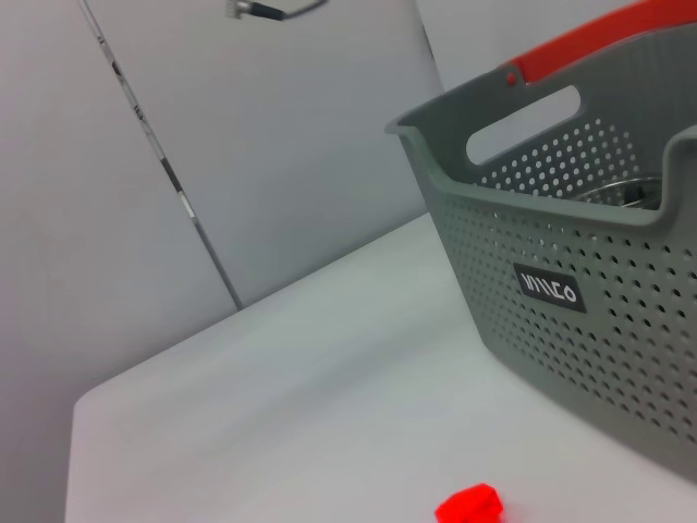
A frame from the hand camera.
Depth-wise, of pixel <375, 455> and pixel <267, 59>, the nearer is pixel <375, 455>.
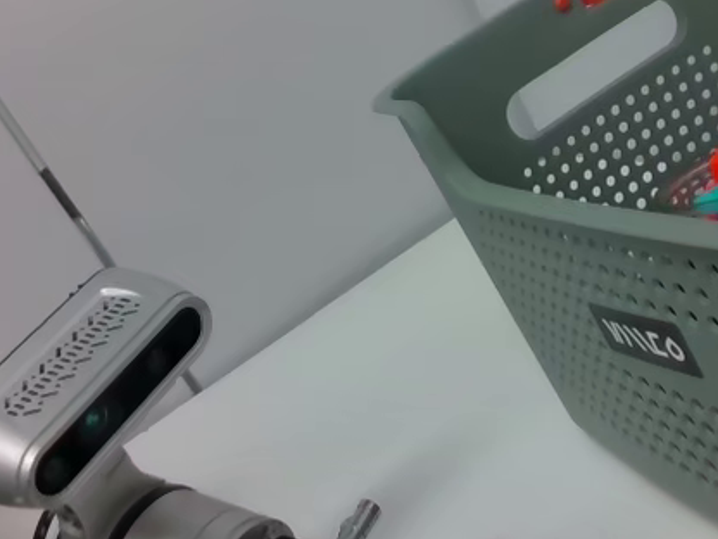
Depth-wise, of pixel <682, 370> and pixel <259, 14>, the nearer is pixel <682, 370>.
